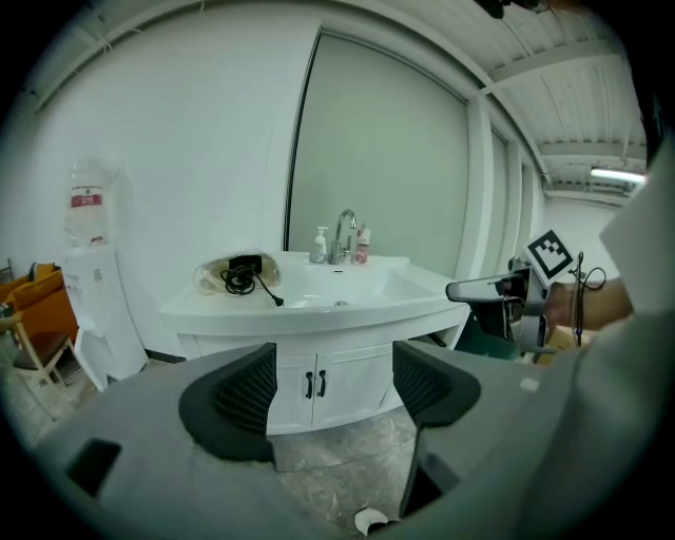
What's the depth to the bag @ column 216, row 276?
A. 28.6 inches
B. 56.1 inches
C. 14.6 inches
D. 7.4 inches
C
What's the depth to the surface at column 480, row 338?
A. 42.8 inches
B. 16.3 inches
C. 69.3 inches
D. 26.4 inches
D
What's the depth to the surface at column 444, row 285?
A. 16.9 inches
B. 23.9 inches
B
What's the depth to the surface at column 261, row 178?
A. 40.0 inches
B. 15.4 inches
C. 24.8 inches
C
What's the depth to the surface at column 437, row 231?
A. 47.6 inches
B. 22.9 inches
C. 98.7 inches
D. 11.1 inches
A
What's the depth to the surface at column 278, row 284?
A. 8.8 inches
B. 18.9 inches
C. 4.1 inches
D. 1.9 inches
B
